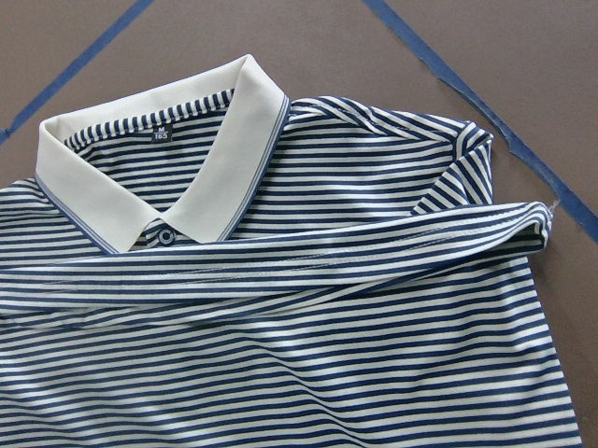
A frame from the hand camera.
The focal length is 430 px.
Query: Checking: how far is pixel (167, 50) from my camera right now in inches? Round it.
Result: 12in
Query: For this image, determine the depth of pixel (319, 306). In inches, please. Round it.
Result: 11in
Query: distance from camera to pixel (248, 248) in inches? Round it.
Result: 11in
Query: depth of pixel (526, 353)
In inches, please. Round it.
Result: 10in
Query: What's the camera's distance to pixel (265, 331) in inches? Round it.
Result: 11in
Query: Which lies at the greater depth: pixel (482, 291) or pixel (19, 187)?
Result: pixel (19, 187)
